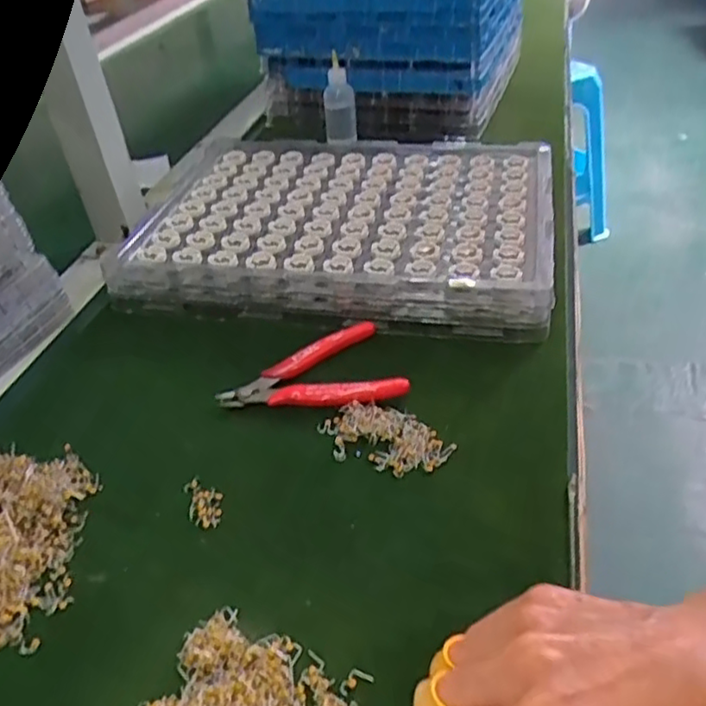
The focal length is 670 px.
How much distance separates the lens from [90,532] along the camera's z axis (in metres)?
0.378

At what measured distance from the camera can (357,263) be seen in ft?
1.703

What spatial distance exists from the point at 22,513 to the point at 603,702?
1.018 feet

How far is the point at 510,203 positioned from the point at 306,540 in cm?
34.3

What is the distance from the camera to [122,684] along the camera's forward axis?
12.29 inches

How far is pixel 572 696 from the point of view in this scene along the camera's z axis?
223 mm

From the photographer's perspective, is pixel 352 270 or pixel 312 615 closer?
pixel 312 615

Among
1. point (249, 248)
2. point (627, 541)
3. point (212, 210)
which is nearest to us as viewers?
point (249, 248)

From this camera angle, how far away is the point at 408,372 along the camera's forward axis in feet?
1.539

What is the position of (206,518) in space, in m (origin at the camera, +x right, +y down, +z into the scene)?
(-0.083, 0.094, 0.381)

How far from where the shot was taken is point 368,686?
0.996 feet

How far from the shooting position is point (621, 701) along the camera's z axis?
0.223 meters

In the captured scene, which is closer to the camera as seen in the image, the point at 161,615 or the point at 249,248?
the point at 161,615

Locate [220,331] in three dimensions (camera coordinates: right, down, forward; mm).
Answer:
(-106, -17, 541)

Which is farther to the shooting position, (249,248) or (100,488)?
(249,248)

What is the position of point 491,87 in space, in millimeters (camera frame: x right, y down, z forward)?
(166, -319, 809)

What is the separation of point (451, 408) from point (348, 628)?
16.0 cm

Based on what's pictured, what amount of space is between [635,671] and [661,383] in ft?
4.352

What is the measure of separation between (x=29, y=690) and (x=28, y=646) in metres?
0.022

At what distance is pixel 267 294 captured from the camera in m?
0.514

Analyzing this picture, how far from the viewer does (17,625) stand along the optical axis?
337 mm

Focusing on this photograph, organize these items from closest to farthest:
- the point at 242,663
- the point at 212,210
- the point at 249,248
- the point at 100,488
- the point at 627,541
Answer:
the point at 242,663, the point at 100,488, the point at 249,248, the point at 212,210, the point at 627,541

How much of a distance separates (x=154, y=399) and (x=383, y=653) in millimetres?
234
